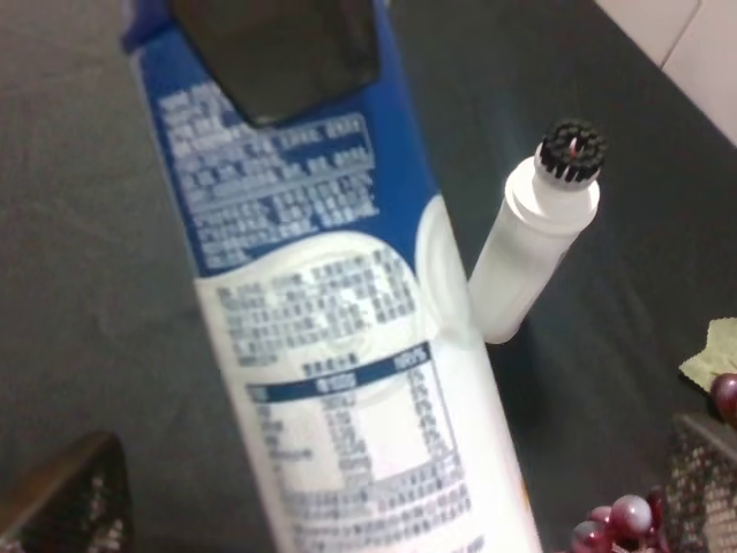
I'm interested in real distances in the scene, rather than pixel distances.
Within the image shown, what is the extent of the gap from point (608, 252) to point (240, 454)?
245mm

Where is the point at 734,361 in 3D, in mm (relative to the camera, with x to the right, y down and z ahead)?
(197, 46, 380)

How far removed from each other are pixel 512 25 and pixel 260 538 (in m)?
0.391

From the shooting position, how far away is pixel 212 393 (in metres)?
0.352

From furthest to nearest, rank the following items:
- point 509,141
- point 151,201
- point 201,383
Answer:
point 509,141 → point 151,201 → point 201,383

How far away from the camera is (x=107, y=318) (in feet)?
1.205

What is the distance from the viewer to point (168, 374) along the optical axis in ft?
1.164

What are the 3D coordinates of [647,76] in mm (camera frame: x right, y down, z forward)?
(198, -142, 501)

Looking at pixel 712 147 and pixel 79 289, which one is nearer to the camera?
pixel 79 289

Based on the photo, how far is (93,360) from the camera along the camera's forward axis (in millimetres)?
354

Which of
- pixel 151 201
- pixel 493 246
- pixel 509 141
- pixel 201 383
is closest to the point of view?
pixel 493 246

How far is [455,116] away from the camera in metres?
0.461

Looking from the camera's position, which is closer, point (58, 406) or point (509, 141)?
point (58, 406)

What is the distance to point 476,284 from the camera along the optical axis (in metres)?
0.348

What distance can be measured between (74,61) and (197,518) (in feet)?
1.014

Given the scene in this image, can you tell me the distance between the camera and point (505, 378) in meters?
0.371

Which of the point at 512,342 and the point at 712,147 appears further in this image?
the point at 712,147

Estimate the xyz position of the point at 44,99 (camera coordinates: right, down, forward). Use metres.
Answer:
(-0.203, -0.110, 0.439)

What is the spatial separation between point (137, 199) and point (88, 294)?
0.067 metres

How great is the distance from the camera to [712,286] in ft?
1.370

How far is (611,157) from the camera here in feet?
1.513

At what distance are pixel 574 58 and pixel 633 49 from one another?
1.86 inches
